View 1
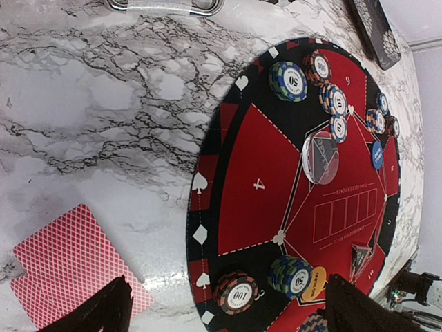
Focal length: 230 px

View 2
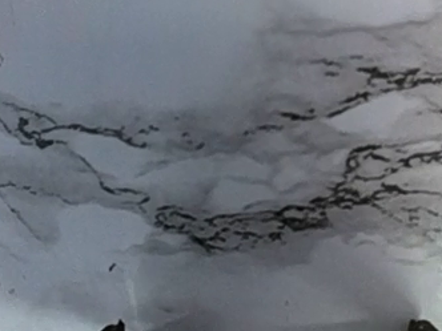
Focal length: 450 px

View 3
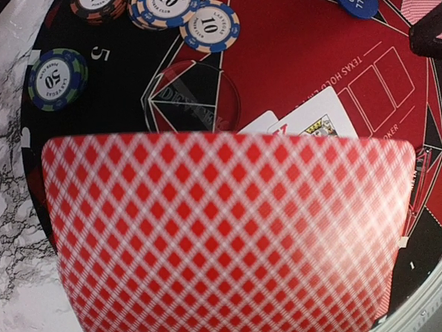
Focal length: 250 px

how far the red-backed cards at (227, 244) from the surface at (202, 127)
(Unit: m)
Approximately 0.122 m.
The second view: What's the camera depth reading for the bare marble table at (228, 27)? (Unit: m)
The depth is 0.077 m.
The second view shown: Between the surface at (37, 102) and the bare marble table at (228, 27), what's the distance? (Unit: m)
I'd say 0.044 m.
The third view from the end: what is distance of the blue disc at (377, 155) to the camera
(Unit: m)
Roughly 0.336 m.
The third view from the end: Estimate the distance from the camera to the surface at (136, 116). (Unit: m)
0.155 m, roughly.
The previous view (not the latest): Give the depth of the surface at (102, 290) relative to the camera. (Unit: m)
It's about 0.106 m away.
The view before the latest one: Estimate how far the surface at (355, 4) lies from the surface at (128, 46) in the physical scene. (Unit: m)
~0.042 m
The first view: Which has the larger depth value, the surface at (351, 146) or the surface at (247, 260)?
The farther one is the surface at (351, 146).
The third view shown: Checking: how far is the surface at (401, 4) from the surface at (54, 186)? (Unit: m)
I get 0.292 m.
